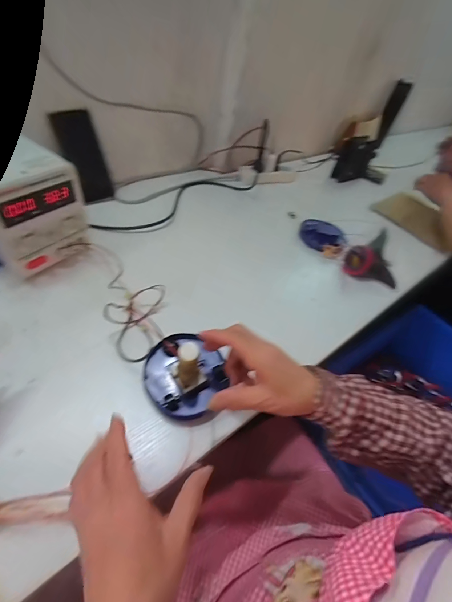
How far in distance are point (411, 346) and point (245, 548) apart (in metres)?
0.681

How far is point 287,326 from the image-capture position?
63.9 centimetres

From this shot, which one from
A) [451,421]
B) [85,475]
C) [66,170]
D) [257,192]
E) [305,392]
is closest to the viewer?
[85,475]

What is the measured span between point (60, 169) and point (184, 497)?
0.441 meters

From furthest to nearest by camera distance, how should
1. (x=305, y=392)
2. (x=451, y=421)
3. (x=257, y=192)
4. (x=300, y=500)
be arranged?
(x=257, y=192) > (x=300, y=500) > (x=451, y=421) > (x=305, y=392)

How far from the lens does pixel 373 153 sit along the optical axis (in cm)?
90.8

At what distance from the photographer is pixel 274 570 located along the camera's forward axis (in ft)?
1.043

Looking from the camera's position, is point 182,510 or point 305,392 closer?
point 182,510

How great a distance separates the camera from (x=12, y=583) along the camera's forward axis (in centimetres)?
23.9

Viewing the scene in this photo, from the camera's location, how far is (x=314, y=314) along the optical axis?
2.045 feet

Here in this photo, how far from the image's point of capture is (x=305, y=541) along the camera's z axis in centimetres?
36.6

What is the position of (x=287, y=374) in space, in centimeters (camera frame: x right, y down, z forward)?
(6.2, 7.3, 28.5)

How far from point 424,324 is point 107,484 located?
0.843 metres

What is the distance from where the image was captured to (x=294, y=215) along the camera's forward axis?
0.702 m

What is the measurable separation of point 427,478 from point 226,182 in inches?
28.05

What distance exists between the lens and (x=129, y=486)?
22.4cm

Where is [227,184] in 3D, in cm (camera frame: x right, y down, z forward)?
(0.4, -30.9, 75.3)

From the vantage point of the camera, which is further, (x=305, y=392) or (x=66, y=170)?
(x=66, y=170)

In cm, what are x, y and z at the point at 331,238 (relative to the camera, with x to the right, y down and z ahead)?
(23.7, -14.2, 63.8)

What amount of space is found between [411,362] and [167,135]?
89.3cm

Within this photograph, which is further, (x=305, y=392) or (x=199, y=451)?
(x=199, y=451)

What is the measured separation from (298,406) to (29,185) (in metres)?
0.439

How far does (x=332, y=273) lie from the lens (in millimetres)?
592
